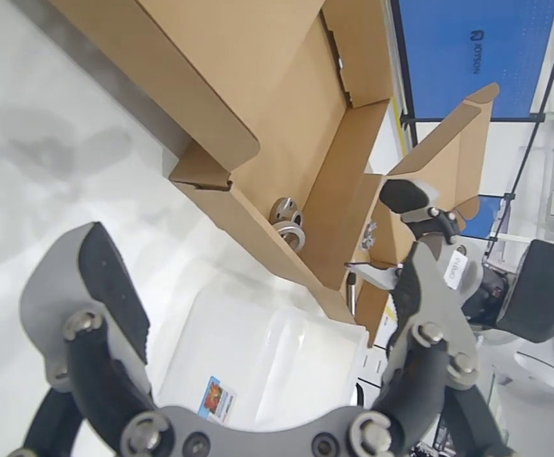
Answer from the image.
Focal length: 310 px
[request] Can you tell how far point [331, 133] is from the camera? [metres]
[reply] 0.471
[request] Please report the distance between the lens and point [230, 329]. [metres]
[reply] 0.267
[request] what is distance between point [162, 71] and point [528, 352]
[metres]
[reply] 0.403
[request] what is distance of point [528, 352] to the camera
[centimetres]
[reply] 30.9
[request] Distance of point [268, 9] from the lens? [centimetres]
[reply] 22.4
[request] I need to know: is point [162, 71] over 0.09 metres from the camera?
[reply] yep
